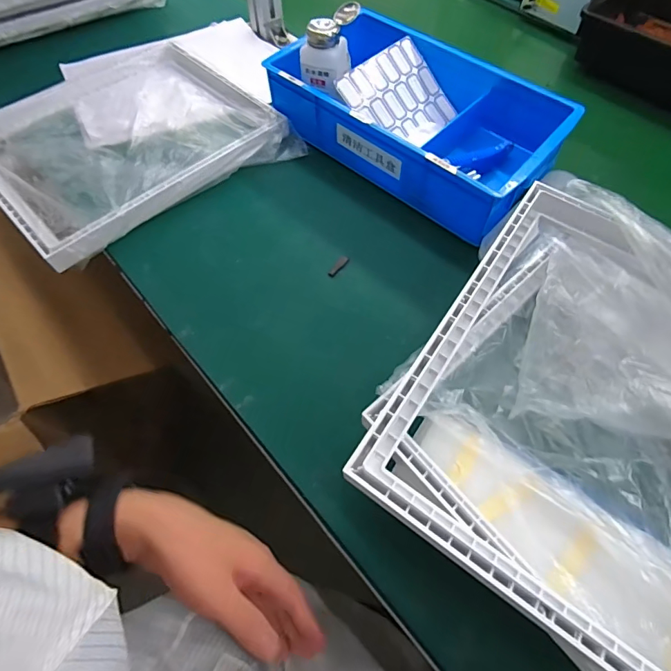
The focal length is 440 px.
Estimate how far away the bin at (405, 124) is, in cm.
56.0
